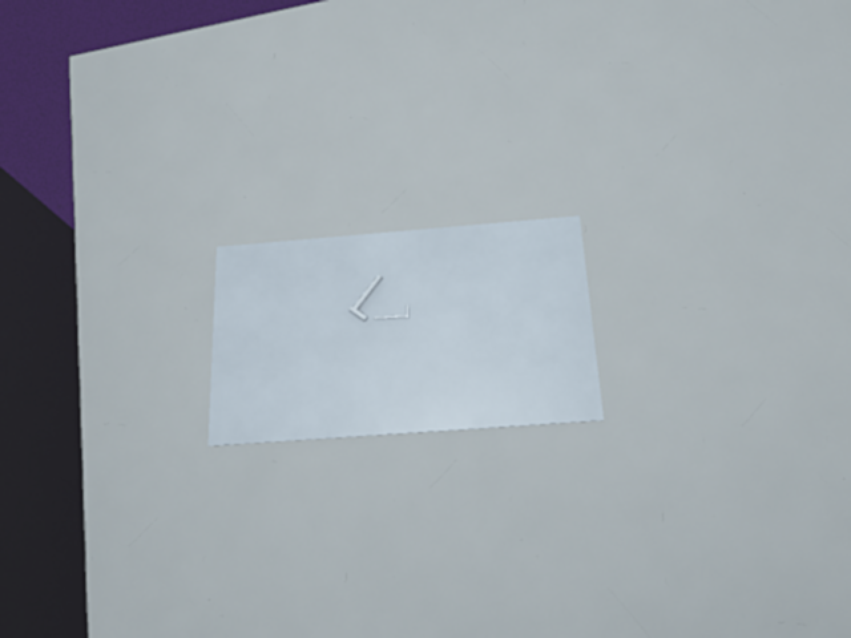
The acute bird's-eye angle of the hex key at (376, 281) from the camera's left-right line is 54 degrees.
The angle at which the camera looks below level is 70 degrees.
